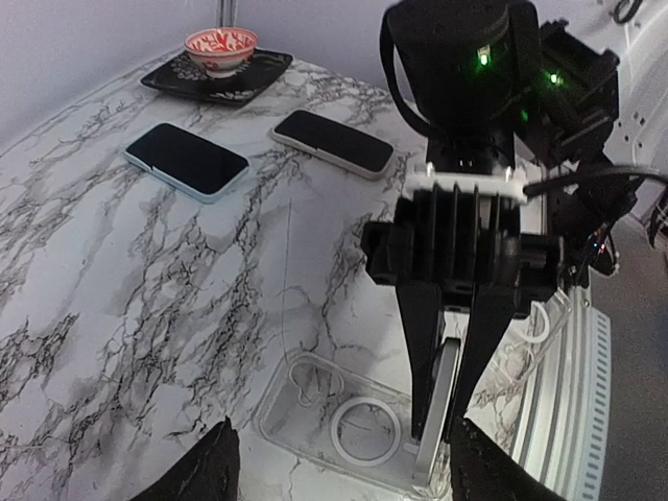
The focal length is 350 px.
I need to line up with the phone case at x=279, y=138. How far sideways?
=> 7.9 cm to the left
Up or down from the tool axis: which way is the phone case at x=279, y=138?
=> up
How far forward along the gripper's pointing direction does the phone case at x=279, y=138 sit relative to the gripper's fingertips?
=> 37.9 cm
